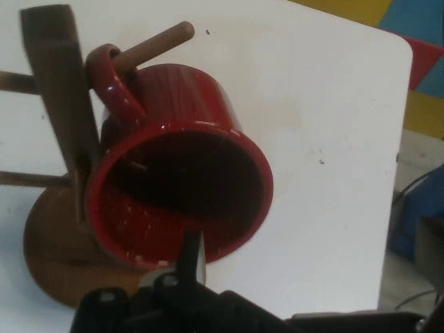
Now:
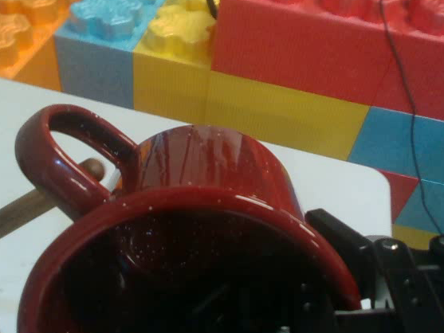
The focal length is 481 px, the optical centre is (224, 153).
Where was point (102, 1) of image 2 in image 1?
out of view
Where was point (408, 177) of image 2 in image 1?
[434, 46]
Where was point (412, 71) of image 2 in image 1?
out of view
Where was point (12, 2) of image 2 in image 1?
out of view
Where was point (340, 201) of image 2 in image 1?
[364, 67]
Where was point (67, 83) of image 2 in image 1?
out of view
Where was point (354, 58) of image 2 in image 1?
out of view
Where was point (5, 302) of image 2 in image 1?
hidden
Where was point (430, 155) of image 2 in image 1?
out of view
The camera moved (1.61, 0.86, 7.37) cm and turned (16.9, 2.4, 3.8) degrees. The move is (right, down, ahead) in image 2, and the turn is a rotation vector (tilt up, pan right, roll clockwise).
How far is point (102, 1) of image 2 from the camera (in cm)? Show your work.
Match in image 1: out of view, so can't triangulate
Estimated depth ≈ 94.6 cm
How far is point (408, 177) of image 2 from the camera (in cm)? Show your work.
Match in image 1: (434, 46)
Lens distortion: small
Without the rotation = (434, 46) rotated by (-16.9, -2.4, -3.8) degrees = (403, 178)
Parallax in x = 403 − 408 = -5 px, too small to triangulate
Estimated depth ≈ 101.3 cm
